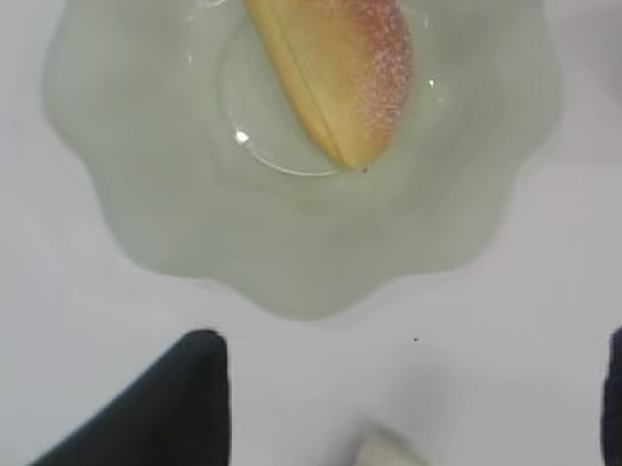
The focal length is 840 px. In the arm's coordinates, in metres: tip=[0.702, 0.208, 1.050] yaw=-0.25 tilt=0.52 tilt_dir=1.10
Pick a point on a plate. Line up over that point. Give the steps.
Plate: pixel (162, 91)
Spot straight below the gripper: (332, 317)
Gap right in the picture: about -0.081 m
Gap up in the picture: about 0.104 m
Picture right, in the arm's axes = (cos(yaw), sin(yaw)) = (cos(-0.25), sin(-0.25)) = (0.969, -0.247)
Picture up, in the arm's axes = (-sin(yaw), cos(yaw)) = (0.247, 0.969)
Move = gap right * picture right + gap up * picture up = -0.081 * (0.969, -0.247) + 0.104 * (0.247, 0.969) = (-0.053, 0.121) m
Goal = tip + move = (0.702, 0.208) + (-0.053, 0.121) = (0.649, 0.329) m
Distance to move = sqrt((-0.053)^2 + 0.121^2) = 0.132 m
Already lined up (within 0.02 m)? 0.132 >= 0.02, so no
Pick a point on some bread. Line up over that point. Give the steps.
Bread: pixel (329, 21)
Spot straight below the gripper: (332, 317)
Gap right in the picture: about -0.006 m
Gap up in the picture: about 0.125 m
Picture right, in the arm's axes = (cos(yaw), sin(yaw)) = (cos(-0.25), sin(-0.25)) = (0.969, -0.247)
Picture up, in the arm's axes = (-sin(yaw), cos(yaw)) = (0.247, 0.969)
Move = gap right * picture right + gap up * picture up = -0.006 * (0.969, -0.247) + 0.125 * (0.247, 0.969) = (0.025, 0.123) m
Goal = tip + move = (0.702, 0.208) + (0.025, 0.123) = (0.727, 0.331) m
Distance to move = sqrt(0.025^2 + 0.123^2) = 0.126 m
Already lined up (within 0.02 m)? 0.126 >= 0.02, so no
